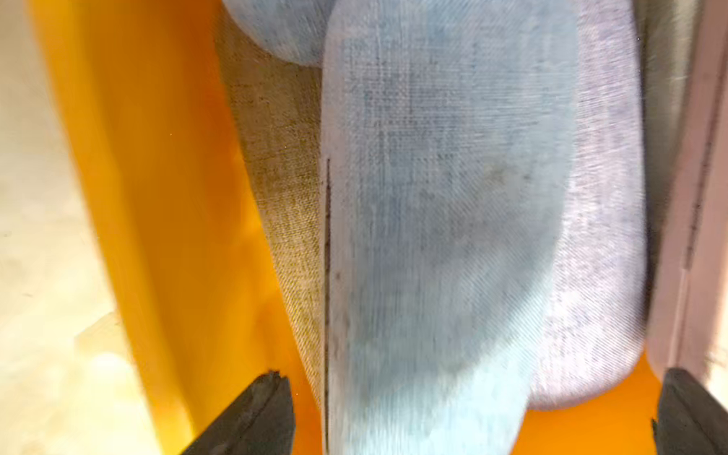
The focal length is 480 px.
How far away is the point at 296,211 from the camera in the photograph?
0.146m

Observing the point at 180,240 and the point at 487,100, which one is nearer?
the point at 487,100

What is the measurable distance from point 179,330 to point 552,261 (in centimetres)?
8.9

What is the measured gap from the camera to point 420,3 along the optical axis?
89 millimetres

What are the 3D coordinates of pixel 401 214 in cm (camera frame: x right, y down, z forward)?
(0.8, -0.3, 10.0)

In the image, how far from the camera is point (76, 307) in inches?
7.60

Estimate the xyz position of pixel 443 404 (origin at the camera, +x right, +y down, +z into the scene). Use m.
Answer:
(0.020, 0.038, 0.121)

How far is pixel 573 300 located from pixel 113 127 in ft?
0.449

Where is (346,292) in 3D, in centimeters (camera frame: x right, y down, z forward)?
(-0.3, 1.2, 10.7)

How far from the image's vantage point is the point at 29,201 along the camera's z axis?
18.1 cm

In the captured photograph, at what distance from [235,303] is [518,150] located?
0.087 m

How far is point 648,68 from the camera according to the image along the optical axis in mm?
151

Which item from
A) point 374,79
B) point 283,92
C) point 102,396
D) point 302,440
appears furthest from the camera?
point 102,396

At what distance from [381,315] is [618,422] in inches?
4.78

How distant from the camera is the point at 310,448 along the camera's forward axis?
0.164 metres

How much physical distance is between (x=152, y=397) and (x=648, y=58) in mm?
171

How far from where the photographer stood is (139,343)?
0.120m

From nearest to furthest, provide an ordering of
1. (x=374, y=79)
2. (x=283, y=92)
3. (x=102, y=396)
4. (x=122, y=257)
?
(x=374, y=79) < (x=122, y=257) < (x=283, y=92) < (x=102, y=396)

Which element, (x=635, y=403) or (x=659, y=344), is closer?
(x=659, y=344)

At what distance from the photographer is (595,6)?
12.9cm

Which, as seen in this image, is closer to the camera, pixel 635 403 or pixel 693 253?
pixel 693 253

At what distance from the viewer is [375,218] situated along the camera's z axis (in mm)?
99
